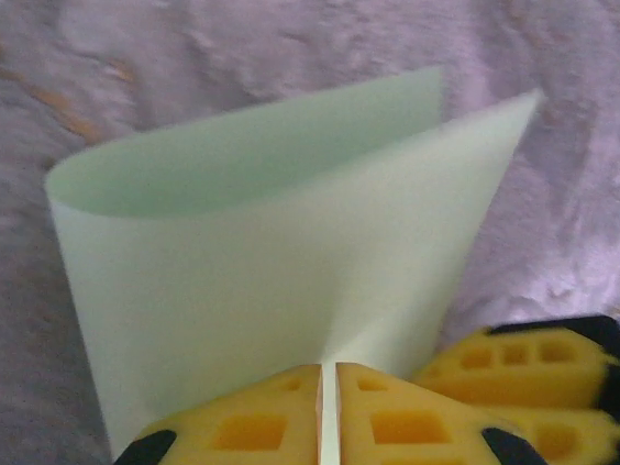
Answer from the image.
Which is nearest the camera out of pixel (436, 100) and pixel (173, 369)? pixel (173, 369)
What distance is pixel (210, 75) from the camera at? I need it in millimeters. No need to be exact. Leave out the unit. 70
whats closer to the camera pixel (527, 243) or pixel (469, 376) pixel (469, 376)
From this vantage point, how far off is pixel (557, 4)? I need it in millimeters. No need to be exact. Leave out the unit. 133
Taking depth into account, what's the distance between pixel (436, 100) and pixel (563, 258)? I need it in millimeters. No need to be exact. Leave out the unit. 142
depth of pixel (563, 258)
I need it in millimeters. No need to be exact. Leave out the unit. 207
